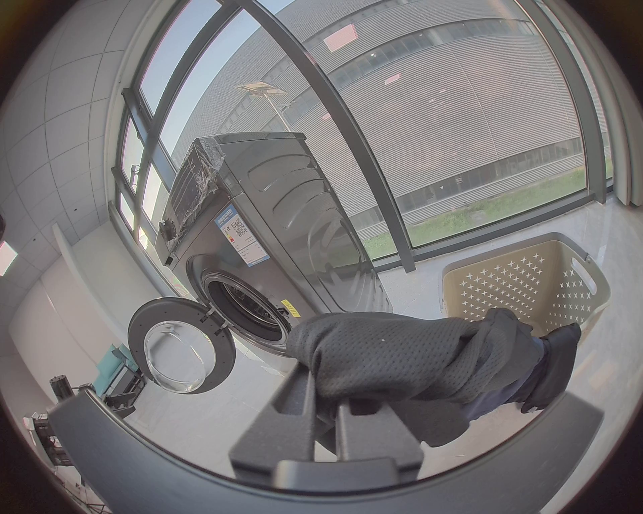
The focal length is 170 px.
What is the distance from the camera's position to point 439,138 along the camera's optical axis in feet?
2.115

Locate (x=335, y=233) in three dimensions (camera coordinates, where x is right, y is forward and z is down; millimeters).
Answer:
(39, 488, -65)

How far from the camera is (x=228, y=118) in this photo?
33.54 inches

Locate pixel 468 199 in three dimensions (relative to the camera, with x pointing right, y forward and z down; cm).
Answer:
(80.5, 74.8, -31.1)

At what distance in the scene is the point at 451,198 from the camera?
2.578 ft

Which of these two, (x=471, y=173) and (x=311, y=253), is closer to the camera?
(x=311, y=253)

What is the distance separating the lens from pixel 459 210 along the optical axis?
2.619 ft

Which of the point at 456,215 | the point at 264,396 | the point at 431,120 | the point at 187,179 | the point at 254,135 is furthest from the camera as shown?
the point at 456,215

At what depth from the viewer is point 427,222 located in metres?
0.904

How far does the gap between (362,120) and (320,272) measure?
82.5 centimetres

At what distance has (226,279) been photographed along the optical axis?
1.328ft

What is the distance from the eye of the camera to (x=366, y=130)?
746mm

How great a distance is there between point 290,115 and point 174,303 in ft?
3.382

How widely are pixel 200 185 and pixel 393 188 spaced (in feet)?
2.982

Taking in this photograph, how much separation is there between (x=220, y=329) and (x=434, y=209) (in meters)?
1.196

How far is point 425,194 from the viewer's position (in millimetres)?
828

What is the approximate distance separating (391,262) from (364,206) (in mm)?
383

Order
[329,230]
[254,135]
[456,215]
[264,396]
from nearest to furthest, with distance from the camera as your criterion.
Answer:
1. [254,135]
2. [329,230]
3. [264,396]
4. [456,215]

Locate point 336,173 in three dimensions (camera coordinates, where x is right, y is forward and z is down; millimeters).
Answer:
(83, 898, -456)

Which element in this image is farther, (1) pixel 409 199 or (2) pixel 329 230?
(1) pixel 409 199

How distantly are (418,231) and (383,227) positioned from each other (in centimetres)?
21.5

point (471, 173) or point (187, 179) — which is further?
point (471, 173)

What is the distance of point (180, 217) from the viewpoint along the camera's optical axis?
1.018 feet
